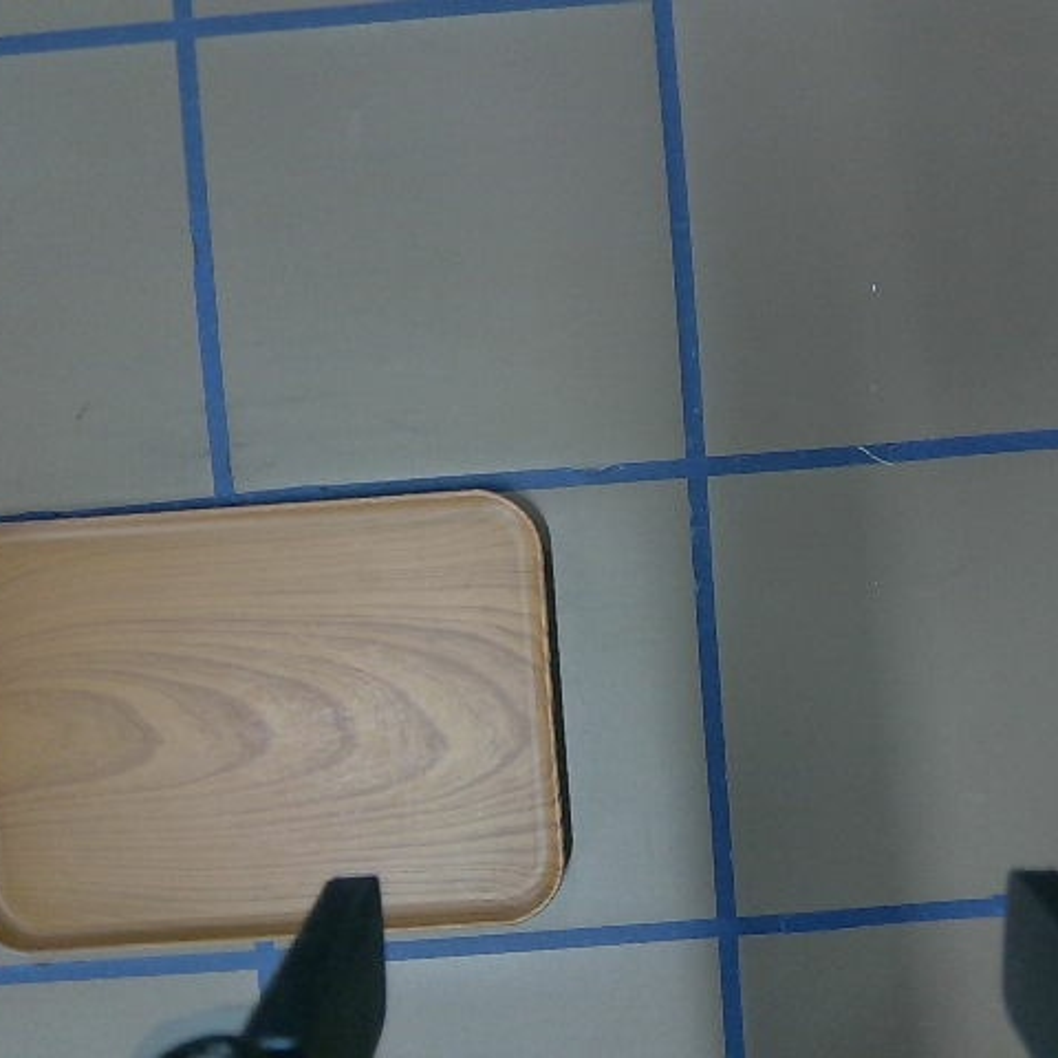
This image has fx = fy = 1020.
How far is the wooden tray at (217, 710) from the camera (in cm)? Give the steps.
Actual span ≈ 22.2 cm
Edges: (239, 510), (267, 932)
Apparent span = √((267 − 239)² + (932 − 510)²) = 423 px
Depth = focal length × actual span ÷ apparent span = 1020 × 22.2 ÷ 423 = 53.5 cm
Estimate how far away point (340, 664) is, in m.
0.530
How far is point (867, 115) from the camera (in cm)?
51.7
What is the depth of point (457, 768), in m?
0.531
